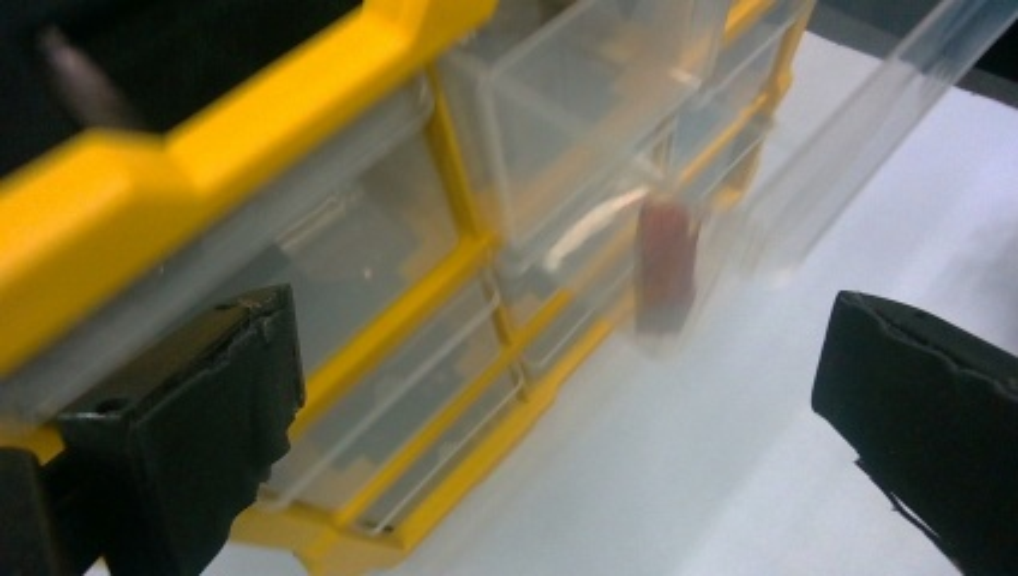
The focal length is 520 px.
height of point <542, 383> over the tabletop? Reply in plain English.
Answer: Measured up from the tabletop, point <542, 383> is at 3 cm.
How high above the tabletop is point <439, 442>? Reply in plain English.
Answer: Point <439, 442> is 11 cm above the tabletop.
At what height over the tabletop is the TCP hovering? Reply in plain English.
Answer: The tool tip's height over the tabletop is 27 cm.
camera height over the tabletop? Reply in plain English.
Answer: The camera is 37 cm above the tabletop.
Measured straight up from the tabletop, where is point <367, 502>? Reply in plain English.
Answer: Point <367, 502> is 11 cm above the tabletop.
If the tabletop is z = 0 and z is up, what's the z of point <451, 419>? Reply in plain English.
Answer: Measured up from the tabletop, point <451, 419> is at 11 cm.
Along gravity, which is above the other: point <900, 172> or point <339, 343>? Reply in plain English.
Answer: The one that's higher is point <339, 343>.
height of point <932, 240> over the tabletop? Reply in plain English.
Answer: Point <932, 240> is 0 cm above the tabletop.
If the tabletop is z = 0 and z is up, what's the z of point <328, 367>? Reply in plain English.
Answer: Relative to the tabletop, the height of point <328, 367> is 21 cm.
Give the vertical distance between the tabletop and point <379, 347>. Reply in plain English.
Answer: Point <379, 347> is 21 cm above the tabletop.
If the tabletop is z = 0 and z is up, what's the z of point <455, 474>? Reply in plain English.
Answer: Relative to the tabletop, the height of point <455, 474> is 3 cm.
